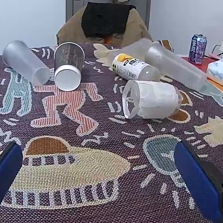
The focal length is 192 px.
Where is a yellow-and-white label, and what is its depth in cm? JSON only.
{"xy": [134, 68], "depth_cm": 46.0}
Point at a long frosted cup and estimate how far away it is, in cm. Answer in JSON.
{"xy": [176, 70], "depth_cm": 50.5}
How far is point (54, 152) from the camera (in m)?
0.28
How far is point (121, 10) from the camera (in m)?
1.09
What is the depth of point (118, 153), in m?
0.28
